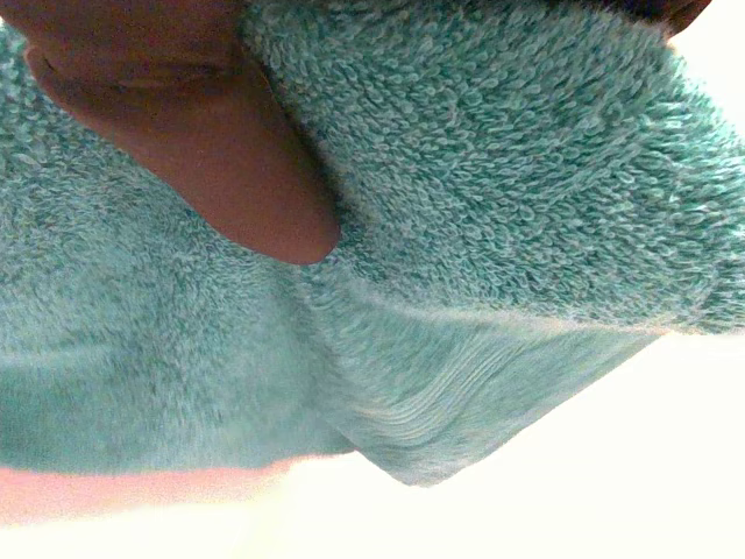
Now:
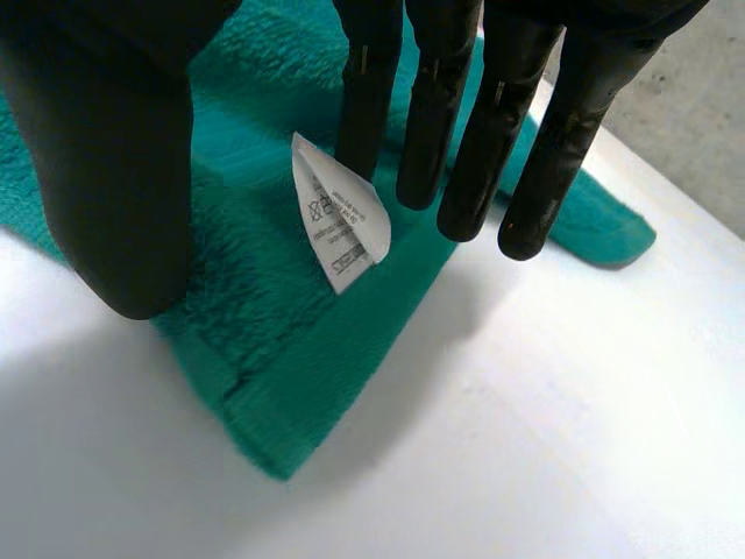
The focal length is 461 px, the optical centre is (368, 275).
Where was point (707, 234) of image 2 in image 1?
out of view
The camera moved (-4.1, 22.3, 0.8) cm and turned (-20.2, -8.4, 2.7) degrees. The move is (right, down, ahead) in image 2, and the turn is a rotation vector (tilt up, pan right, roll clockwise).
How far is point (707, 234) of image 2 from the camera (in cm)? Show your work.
In image 1: out of view, so can't triangulate
Depth by eye ~ 48.8 cm
